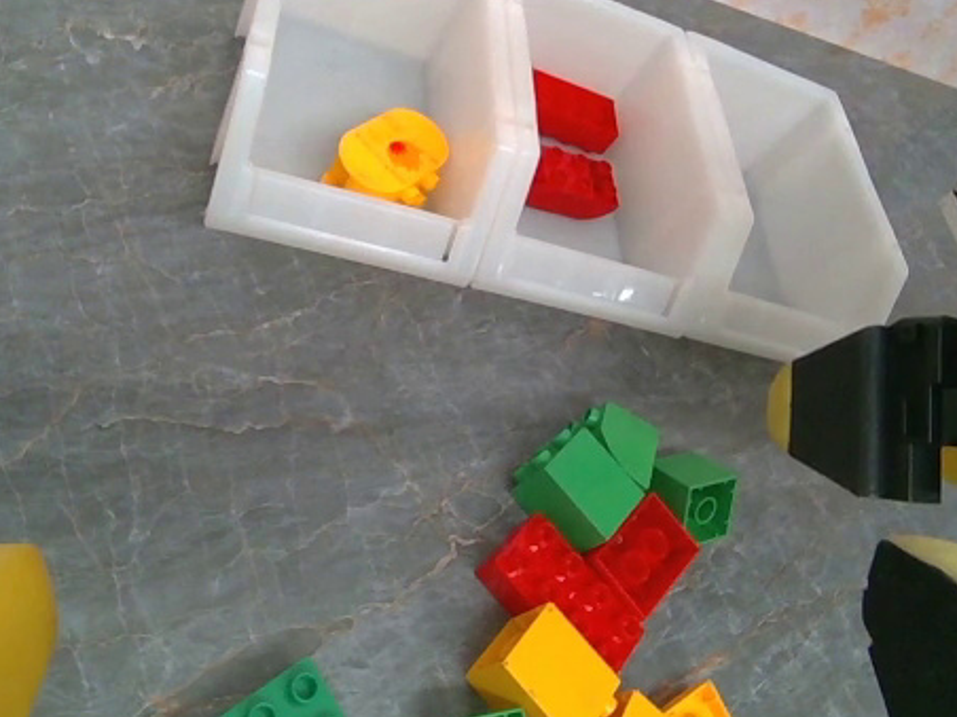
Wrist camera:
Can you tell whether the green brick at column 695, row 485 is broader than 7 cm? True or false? false
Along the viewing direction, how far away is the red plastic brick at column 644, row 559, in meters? 0.349
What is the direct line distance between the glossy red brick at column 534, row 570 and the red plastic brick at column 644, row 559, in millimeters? 53
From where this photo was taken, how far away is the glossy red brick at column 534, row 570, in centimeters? 32.8
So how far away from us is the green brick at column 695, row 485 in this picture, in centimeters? 36.5
